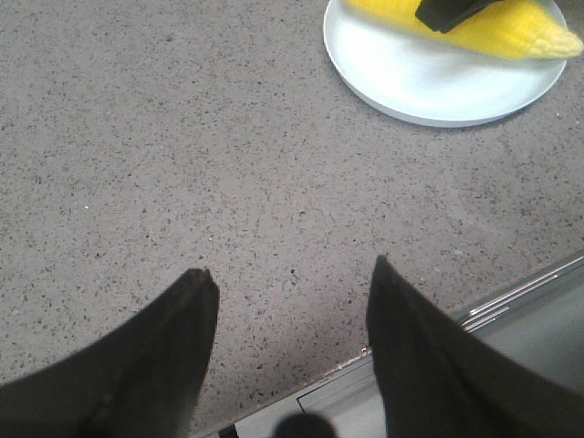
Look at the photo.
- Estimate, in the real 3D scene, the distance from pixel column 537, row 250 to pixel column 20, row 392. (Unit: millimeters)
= 284
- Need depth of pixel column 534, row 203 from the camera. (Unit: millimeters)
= 292
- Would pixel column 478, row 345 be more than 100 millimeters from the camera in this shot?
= nope
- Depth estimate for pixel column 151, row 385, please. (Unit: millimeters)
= 81
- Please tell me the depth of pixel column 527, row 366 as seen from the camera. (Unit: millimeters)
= 245
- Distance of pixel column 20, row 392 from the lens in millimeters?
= 66
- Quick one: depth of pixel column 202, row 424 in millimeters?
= 242
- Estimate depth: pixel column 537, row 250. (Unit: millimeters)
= 277
